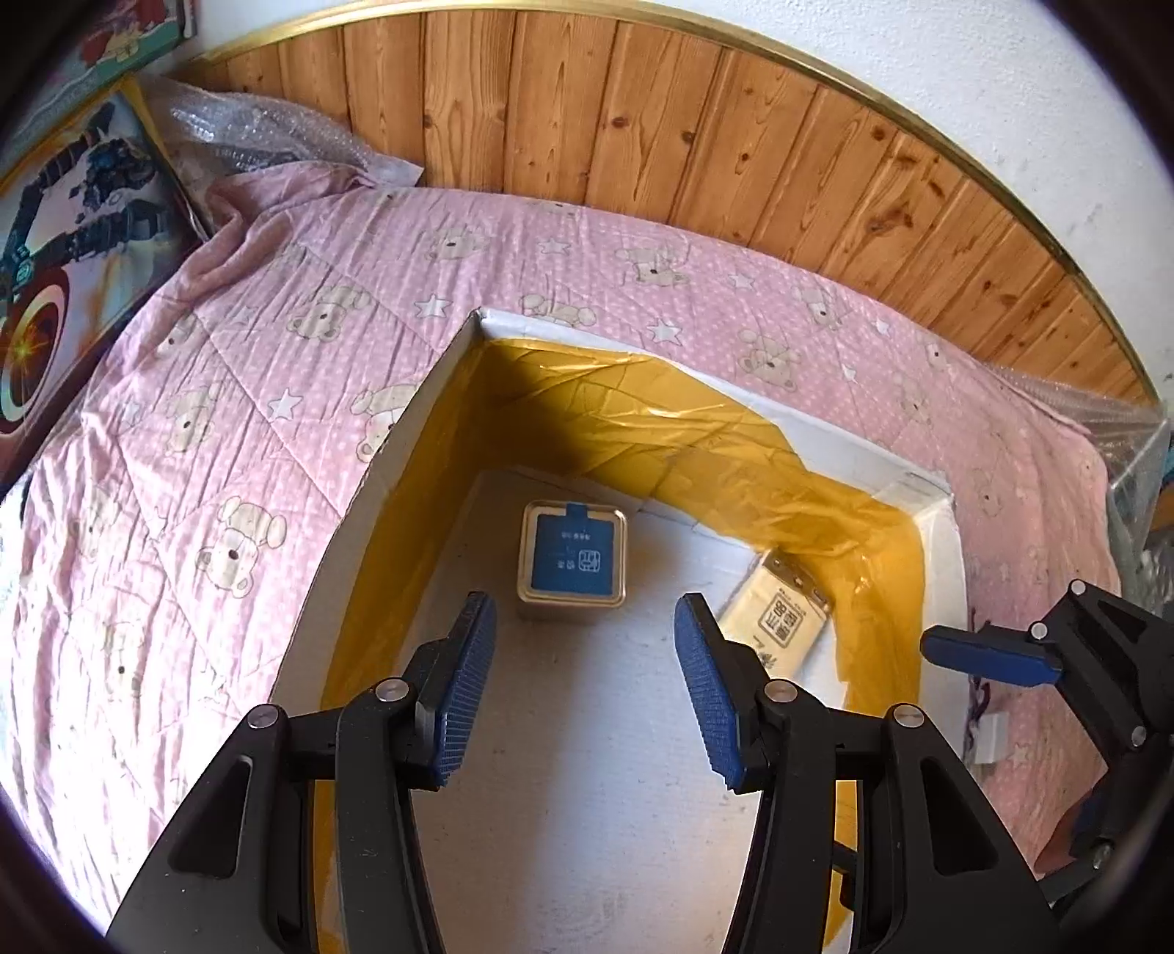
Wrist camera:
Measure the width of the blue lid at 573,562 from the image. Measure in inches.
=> The true width of the blue lid at 573,562 is 1.8 inches.
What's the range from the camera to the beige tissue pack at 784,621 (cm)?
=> Measured from the camera, the beige tissue pack at 784,621 is 21.7 centimeters away.
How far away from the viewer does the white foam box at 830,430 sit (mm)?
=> Along the camera's viewing axis, the white foam box at 830,430 is 158 millimeters out.
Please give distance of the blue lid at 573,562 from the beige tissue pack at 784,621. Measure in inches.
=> The blue lid at 573,562 and the beige tissue pack at 784,621 are 4.7 inches apart.
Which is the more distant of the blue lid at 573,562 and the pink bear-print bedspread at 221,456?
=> In this photo, of the blue lid at 573,562 and the pink bear-print bedspread at 221,456, the more distant one is the pink bear-print bedspread.
